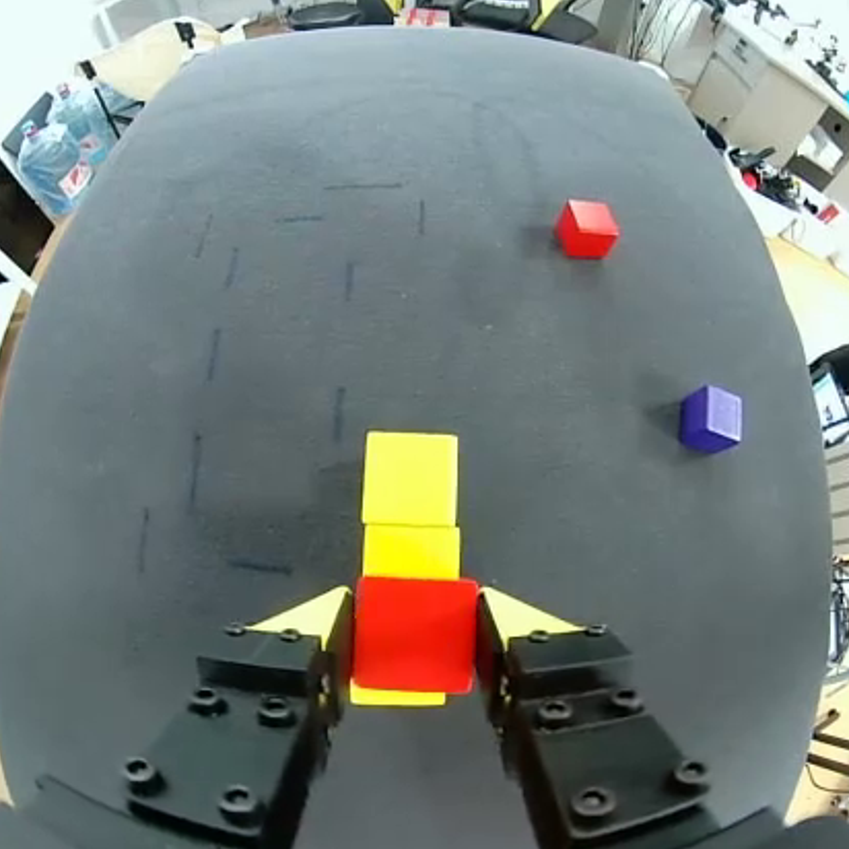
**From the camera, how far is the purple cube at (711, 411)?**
21.2 centimeters.

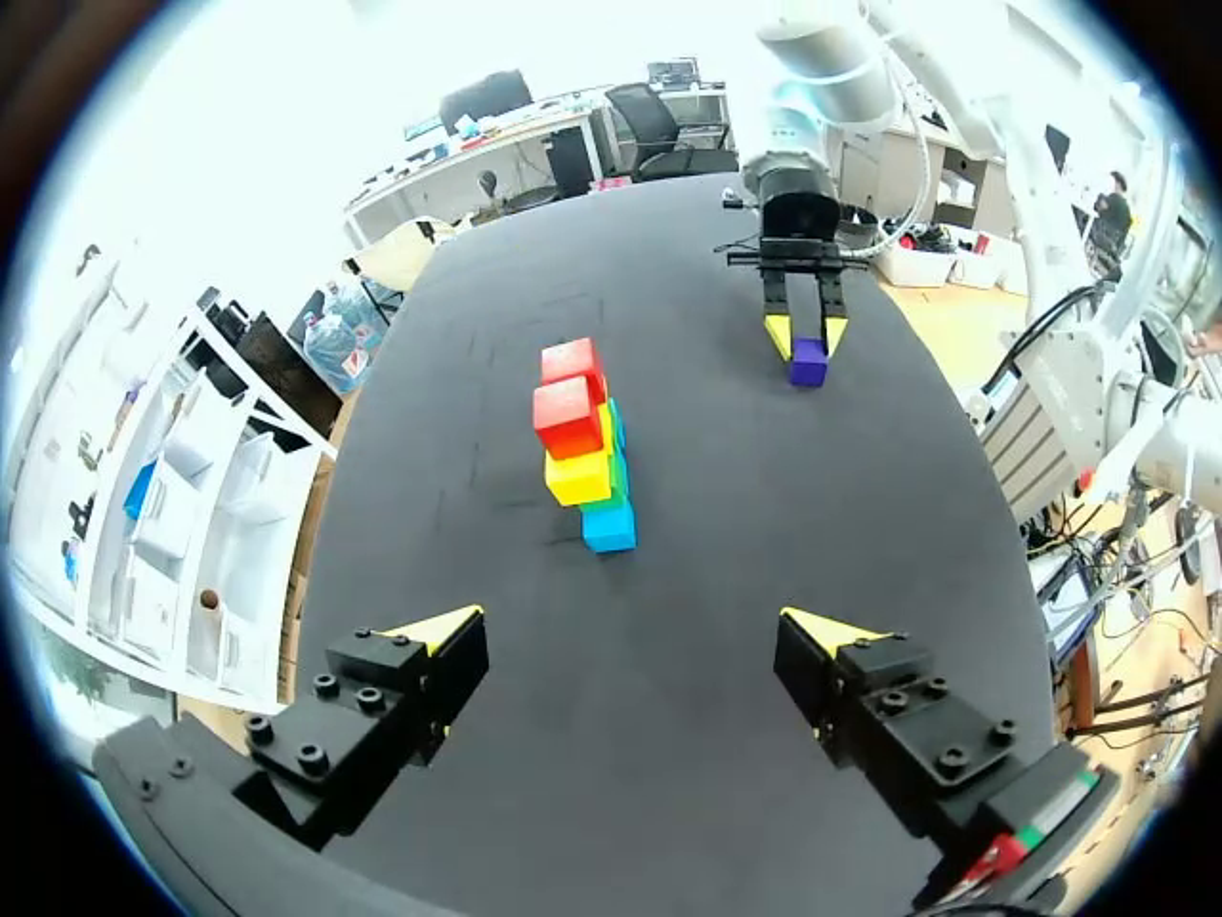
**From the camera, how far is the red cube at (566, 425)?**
20.1 centimeters.

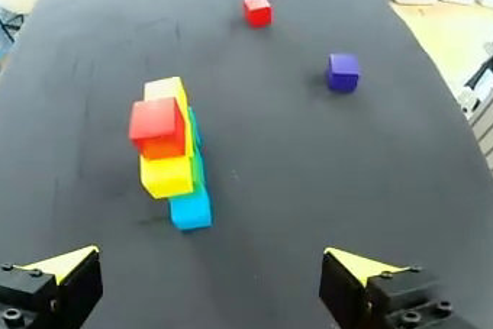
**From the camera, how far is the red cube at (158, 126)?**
19.0 centimeters.

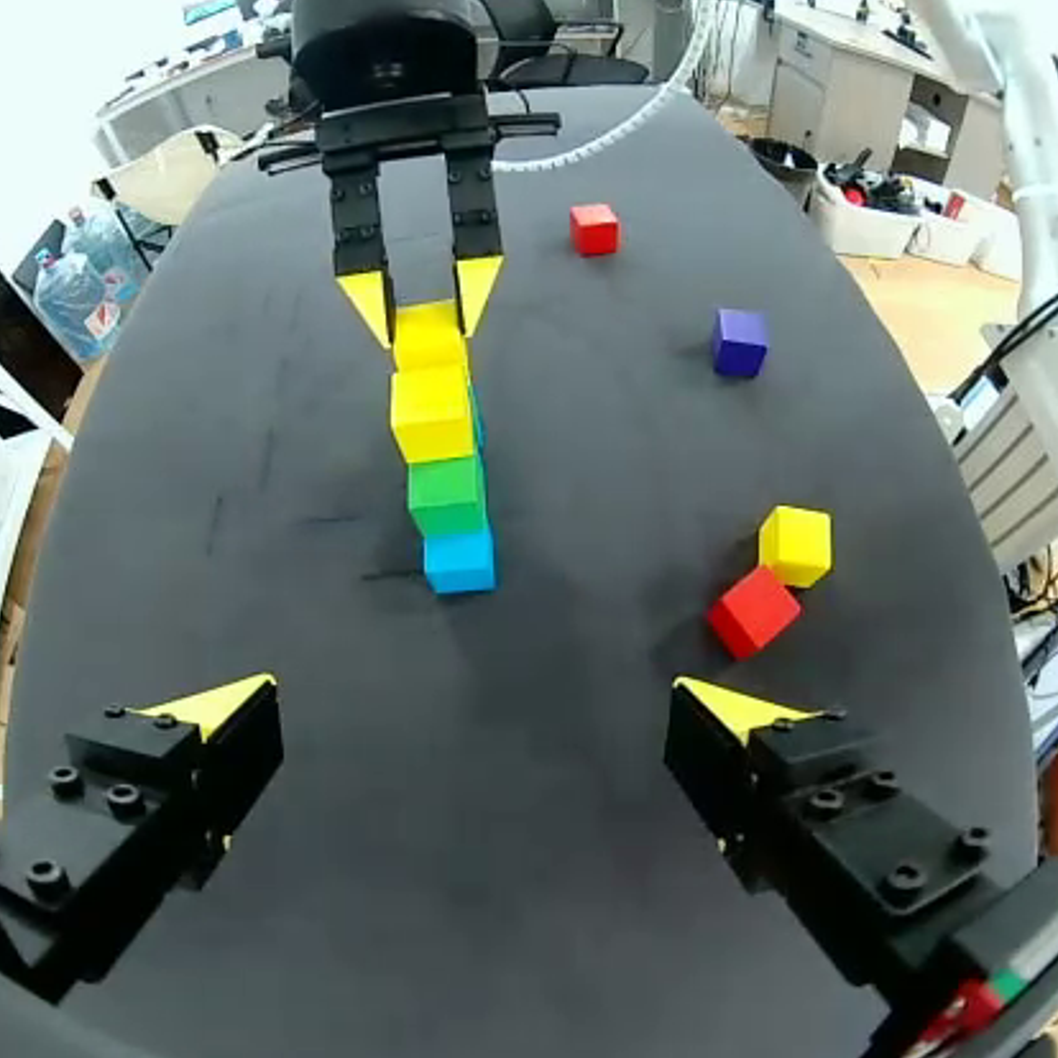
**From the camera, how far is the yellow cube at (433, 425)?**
21.8 centimeters.

